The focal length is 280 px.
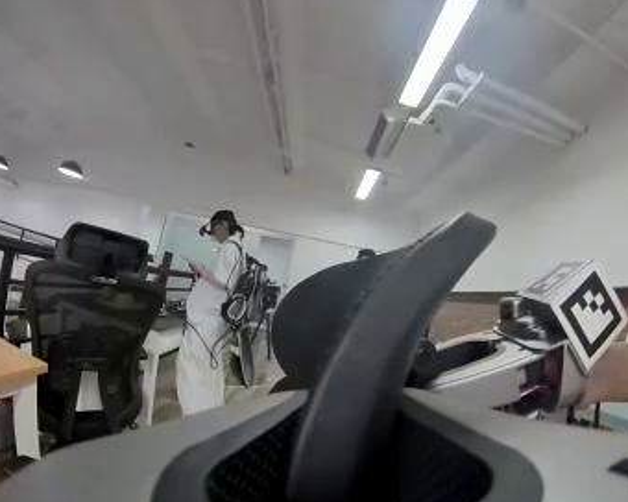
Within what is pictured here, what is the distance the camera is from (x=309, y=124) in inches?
147.75

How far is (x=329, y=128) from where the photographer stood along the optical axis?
373.8 cm

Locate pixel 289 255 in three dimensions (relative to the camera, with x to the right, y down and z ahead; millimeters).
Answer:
(-479, 88, 5341)

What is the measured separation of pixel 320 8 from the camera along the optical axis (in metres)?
1.929

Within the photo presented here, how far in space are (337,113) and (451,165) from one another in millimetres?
1682

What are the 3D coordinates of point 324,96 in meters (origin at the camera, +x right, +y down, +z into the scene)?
(0.107, -1.864, 3.113)

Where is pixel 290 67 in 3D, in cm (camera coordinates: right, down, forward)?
(-26.4, -196.0, 266.3)

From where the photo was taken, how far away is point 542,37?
1378mm

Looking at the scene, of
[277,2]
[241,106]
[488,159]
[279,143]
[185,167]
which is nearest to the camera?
[277,2]

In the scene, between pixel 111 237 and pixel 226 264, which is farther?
pixel 226 264

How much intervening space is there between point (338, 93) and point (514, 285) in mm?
2841

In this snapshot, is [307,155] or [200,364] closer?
[200,364]

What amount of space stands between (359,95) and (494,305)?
276.8 centimetres

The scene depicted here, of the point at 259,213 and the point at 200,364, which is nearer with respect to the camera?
the point at 200,364

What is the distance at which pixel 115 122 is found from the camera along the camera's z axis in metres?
4.402

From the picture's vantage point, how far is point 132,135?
481.4 centimetres

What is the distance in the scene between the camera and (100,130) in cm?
453.0

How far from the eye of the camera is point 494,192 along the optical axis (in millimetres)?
2947

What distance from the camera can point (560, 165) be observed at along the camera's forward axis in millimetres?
1910

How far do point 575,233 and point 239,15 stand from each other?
3541mm

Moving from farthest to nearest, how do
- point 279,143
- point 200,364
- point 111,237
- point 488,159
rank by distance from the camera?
point 279,143
point 488,159
point 200,364
point 111,237

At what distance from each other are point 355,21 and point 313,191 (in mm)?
3562

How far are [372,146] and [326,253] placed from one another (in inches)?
106.42
